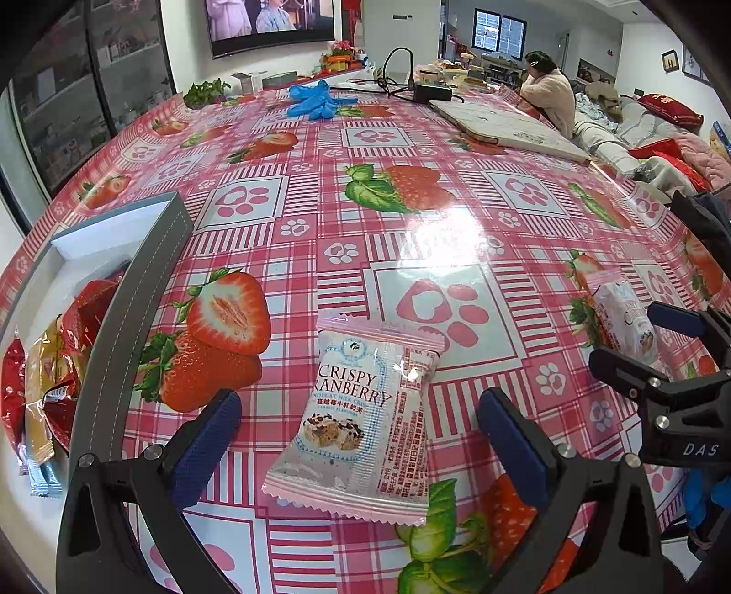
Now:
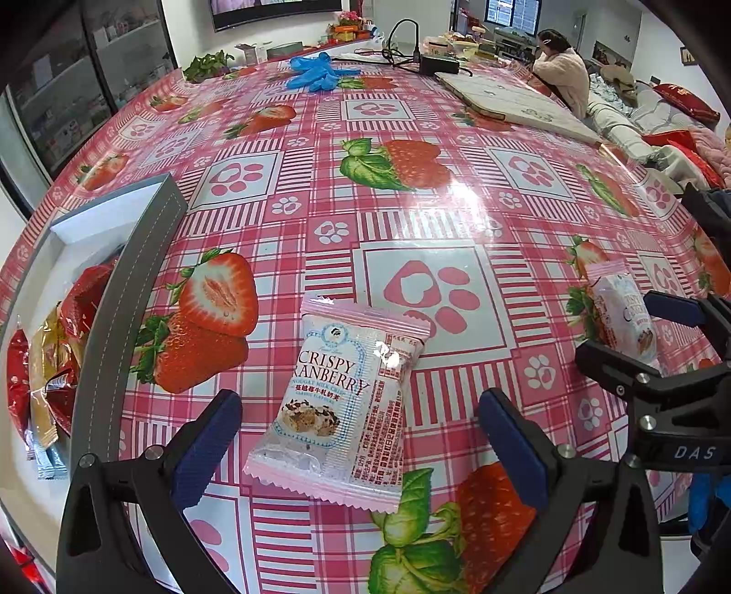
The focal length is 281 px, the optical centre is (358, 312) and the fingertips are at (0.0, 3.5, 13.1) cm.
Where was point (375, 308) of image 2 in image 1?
[390, 324]
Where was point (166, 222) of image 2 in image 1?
[173, 241]
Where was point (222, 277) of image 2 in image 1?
[231, 296]
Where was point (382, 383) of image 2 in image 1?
[405, 394]
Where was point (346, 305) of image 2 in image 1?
[360, 322]
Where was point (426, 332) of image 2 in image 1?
[440, 346]
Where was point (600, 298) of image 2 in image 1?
[601, 306]
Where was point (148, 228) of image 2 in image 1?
[155, 244]
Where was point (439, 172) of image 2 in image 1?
[440, 196]
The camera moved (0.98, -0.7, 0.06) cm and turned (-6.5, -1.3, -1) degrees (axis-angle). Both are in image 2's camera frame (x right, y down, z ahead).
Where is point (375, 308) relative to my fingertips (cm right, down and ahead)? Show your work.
Match in image 1: (390, 324)
Lens distortion: small
With the camera's turn undone = (390, 324) rotated by (6.5, 1.3, 1) degrees = (397, 293)
Disparity in x = 397 - 375 = 22 px
Pixels from centre = 397 - 358 = 39 px
Depth = (focal length × move right - pixels from centre × move ahead) / disparity = (281 × 0.98 - 39 × 0.06) / 22 = (275.38 - 2.34) / 22 = 273.04 / 22 = 12.4 cm
Right of the camera = (x - centre x) × depth / focal length = (375 - 358) × 12.4 / 281 = 0.8 cm
Down from the camera = (y - centre y) × depth / focal length = (308 - 312) × 12.4 / 281 = -0.2 cm
From the fingertips = (right, down, depth) - fingertips = (0.8, -0.2, 12.4) - (0.0, 3.5, 13.1) = (0.8, -3.7, -0.7) cm
Would closing now pinch that exact spot? no
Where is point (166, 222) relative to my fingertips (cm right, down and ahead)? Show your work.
Match in image 1: (173, 241)
Lens distortion: too large to triangulate
Depth ≈ 15.2 cm
Right of the camera ≈ -13.1 cm
Down from the camera ≈ -6.1 cm
From the fingertips = (right, down, depth) - fingertips = (-13.1, -6.1, 15.2) - (0.0, 3.5, 13.1) = (-13.1, -9.6, 2.1) cm
Would closing now pinch that exact spot? no
